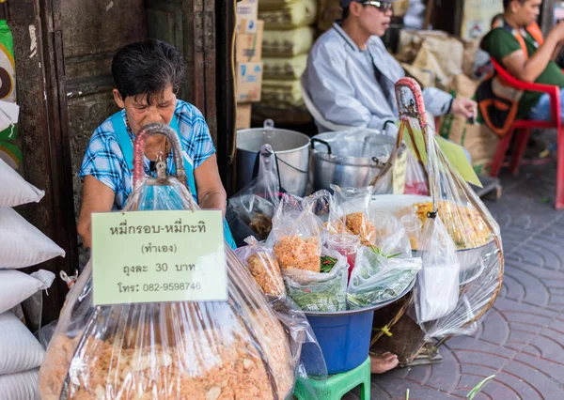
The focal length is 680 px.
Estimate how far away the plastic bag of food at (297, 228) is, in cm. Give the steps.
Edge pixels: (294, 196), (294, 269)
Physical size: about 25.1 cm
Size in the image = 269 - 196 = 73 px
Depth = focal length * physical size / size in the image = 680 * 25.1 / 73 = 233.8 cm
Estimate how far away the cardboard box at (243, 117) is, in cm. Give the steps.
Edge pixels: (243, 103), (243, 129)
Physical size: about 15.4 cm
Size in the image = 129 - 103 = 26 px
Depth = focal length * physical size / size in the image = 680 * 15.4 / 26 = 402.8 cm
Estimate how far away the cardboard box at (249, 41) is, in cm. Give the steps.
Edge pixels: (258, 19), (256, 61)
Physical size: about 25.1 cm
Size in the image = sqrt((258 - 256)^2 + (61 - 19)^2) = 42 px
Depth = focal length * physical size / size in the image = 680 * 25.1 / 42 = 406.4 cm
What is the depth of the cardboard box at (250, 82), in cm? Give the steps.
Edge pixels: (249, 61), (249, 102)
Physical size: about 24.3 cm
Size in the image = 102 - 61 = 41 px
Depth = focal length * physical size / size in the image = 680 * 24.3 / 41 = 403.0 cm
